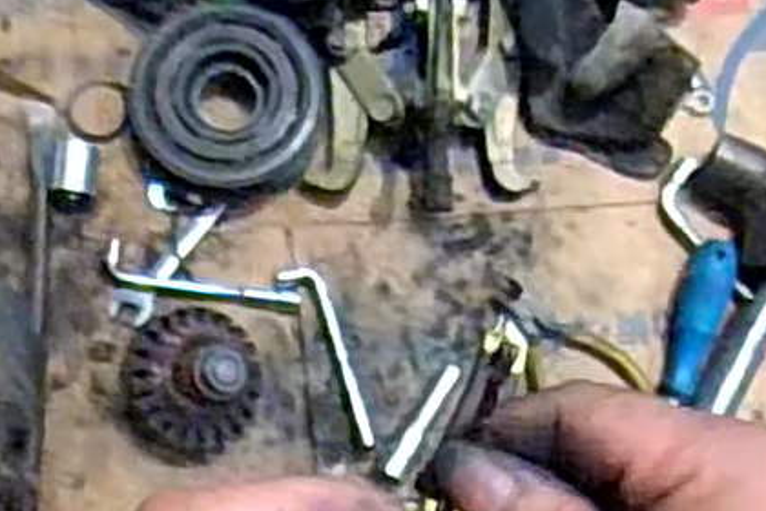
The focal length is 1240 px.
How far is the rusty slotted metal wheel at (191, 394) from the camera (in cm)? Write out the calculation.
Edges: (190, 306), (190, 464)
Physical size ≈ 9.0 cm
Size in the image = 464 − 306 = 158 px
Distance = focal length × physical size ÷ size in the image = 1240 × 9.0 ÷ 158 = 70.6 cm
